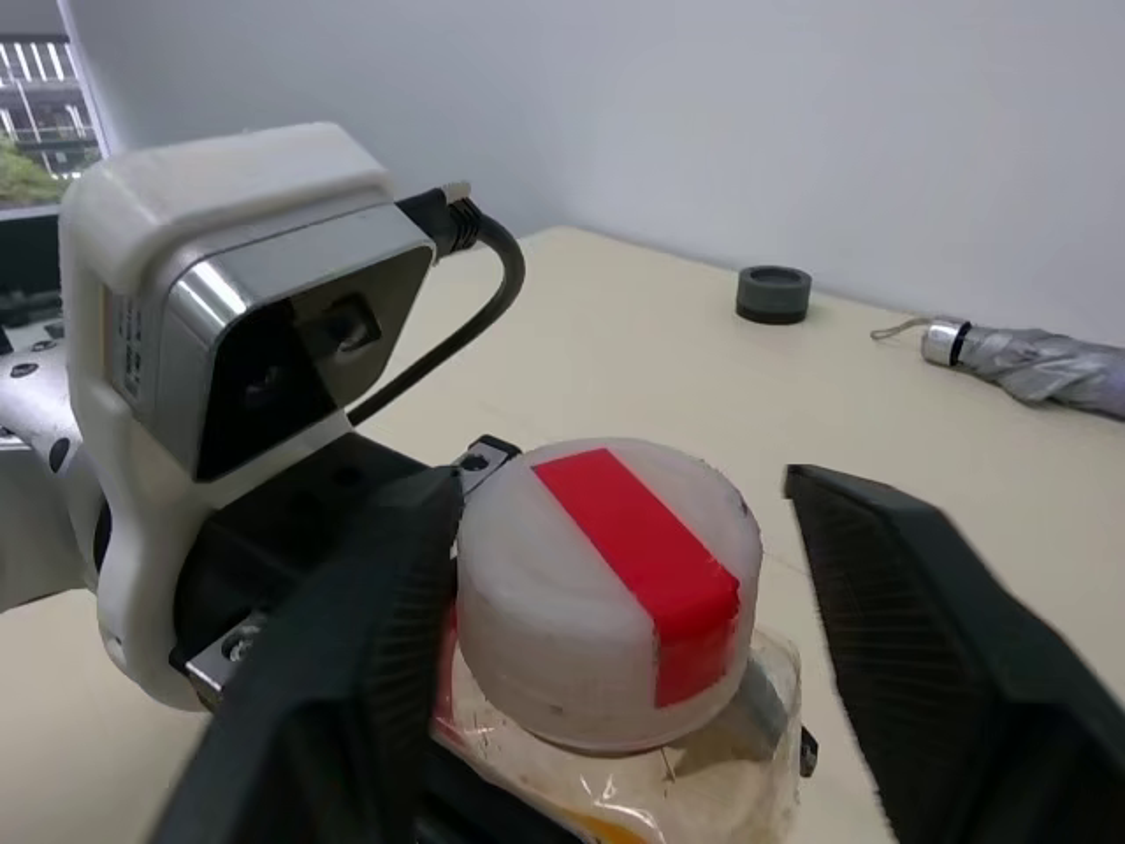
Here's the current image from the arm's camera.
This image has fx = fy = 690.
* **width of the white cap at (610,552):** 0.037 metres
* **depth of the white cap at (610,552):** 0.087 metres
